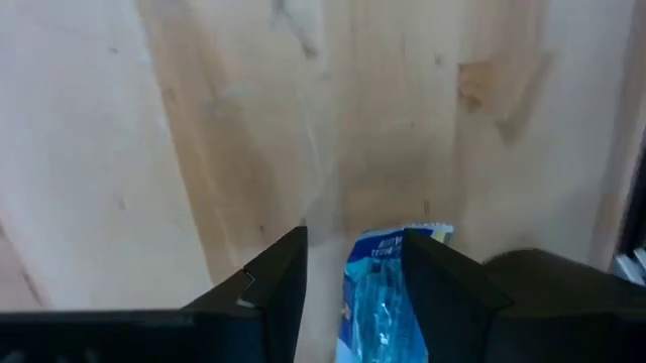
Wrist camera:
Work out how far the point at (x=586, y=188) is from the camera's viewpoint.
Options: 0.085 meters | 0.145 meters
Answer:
0.145 meters
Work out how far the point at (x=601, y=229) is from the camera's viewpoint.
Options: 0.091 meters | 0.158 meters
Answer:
0.158 meters
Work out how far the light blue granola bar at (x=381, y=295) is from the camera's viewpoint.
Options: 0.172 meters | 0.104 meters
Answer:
0.104 meters
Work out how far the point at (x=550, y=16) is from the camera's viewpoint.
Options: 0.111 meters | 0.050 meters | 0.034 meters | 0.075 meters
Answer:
0.111 meters
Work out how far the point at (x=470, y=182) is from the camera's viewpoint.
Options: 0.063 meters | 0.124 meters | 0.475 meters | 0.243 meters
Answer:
0.124 meters
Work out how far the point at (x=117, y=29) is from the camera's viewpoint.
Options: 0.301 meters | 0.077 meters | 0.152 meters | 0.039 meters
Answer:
0.077 meters
